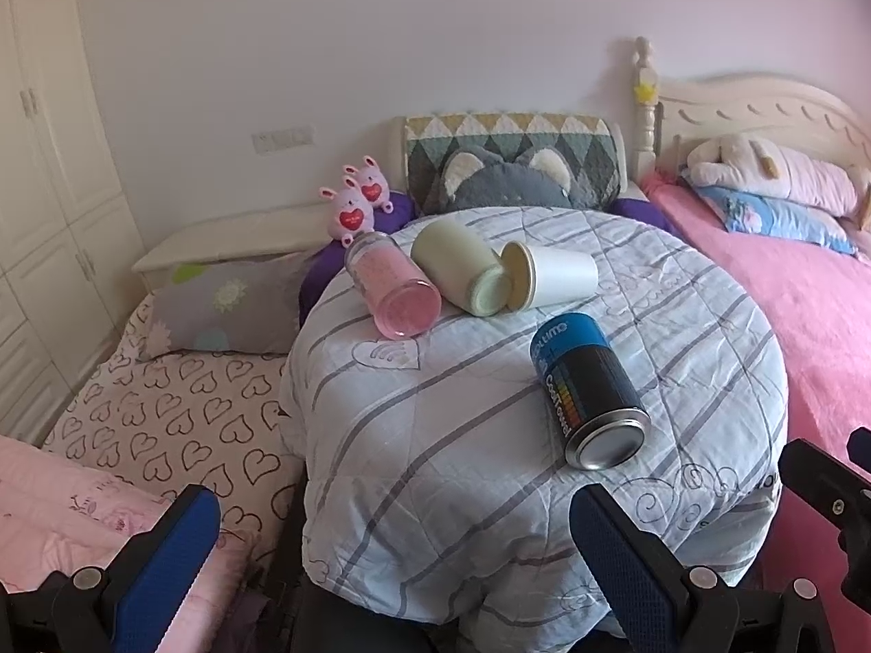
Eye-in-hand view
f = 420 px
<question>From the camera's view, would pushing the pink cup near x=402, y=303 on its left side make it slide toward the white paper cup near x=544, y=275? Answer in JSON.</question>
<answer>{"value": "yes"}</answer>
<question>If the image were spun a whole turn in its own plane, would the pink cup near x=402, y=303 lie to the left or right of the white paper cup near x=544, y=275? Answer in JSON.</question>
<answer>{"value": "left"}</answer>
